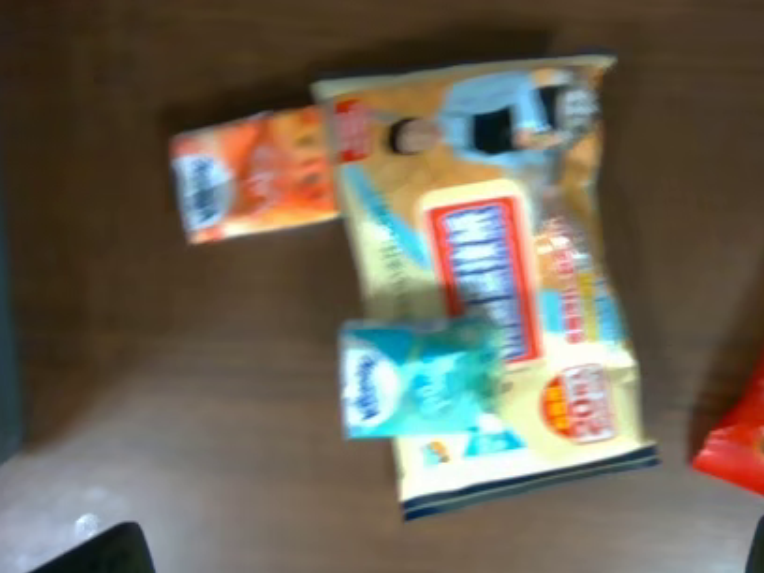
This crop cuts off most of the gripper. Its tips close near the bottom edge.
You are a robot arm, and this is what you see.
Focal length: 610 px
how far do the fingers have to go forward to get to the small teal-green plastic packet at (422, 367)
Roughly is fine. around 17 cm
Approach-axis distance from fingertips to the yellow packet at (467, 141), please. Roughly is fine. around 21 cm
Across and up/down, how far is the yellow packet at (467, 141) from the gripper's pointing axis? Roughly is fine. 1 cm right, 3 cm up
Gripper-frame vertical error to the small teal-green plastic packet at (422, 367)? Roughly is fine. 6 cm down
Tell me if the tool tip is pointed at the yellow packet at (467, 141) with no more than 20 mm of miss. no
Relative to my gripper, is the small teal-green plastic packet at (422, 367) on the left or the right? left
